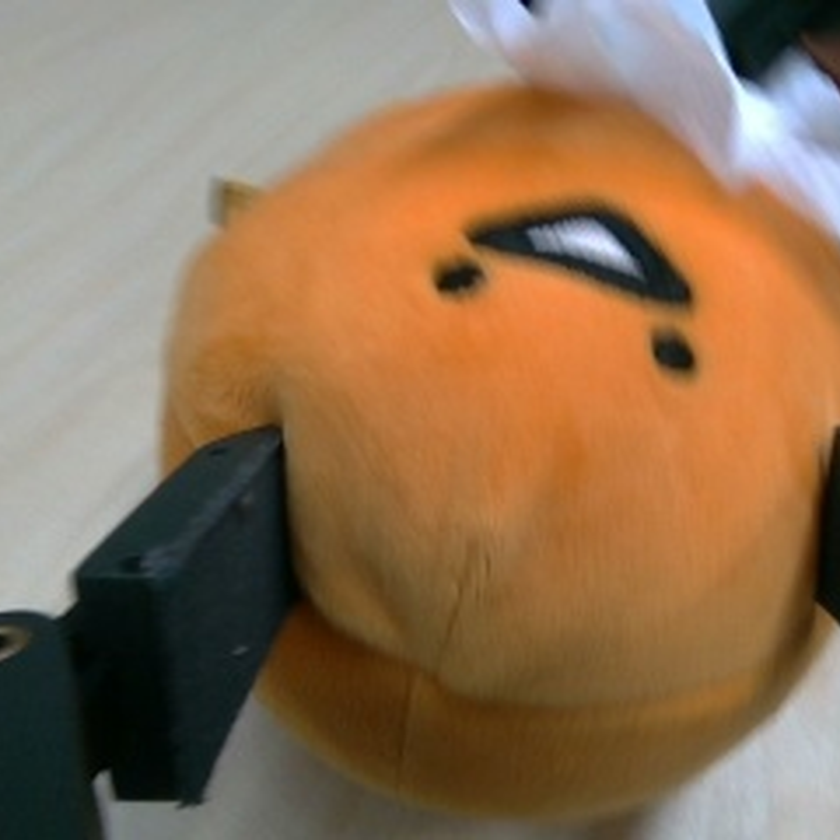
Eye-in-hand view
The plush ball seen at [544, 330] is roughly 84 mm across.
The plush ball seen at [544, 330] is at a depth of 84 mm.
